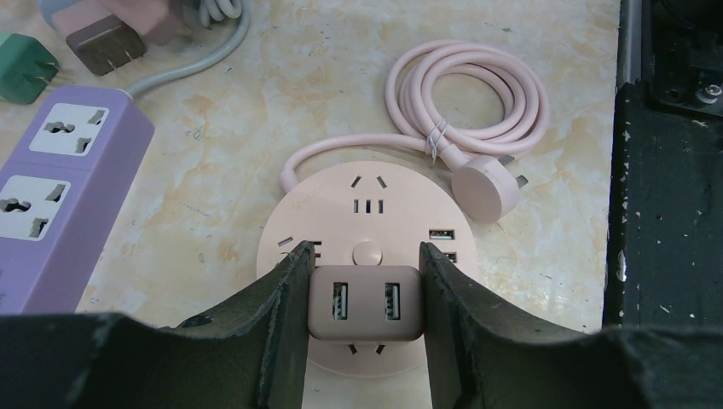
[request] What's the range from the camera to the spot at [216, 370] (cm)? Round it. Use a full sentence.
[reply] The spot at [216, 370] sits 5 centimeters from the camera.
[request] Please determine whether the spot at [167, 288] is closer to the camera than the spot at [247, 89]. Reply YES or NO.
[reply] YES.
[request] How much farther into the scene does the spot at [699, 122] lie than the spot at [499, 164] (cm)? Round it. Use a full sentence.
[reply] The difference in camera distance, the spot at [699, 122] minus the spot at [499, 164], is 5 centimeters.
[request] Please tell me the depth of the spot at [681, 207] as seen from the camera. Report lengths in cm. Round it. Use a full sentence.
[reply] Relative to the camera, the spot at [681, 207] sits at a depth of 22 centimeters.
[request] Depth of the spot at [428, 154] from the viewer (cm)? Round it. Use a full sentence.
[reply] From the lens, the spot at [428, 154] is about 24 centimeters away.
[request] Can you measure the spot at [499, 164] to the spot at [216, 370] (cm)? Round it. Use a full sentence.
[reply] The Euclidean distance from the spot at [499, 164] to the spot at [216, 370] measures 18 centimeters.
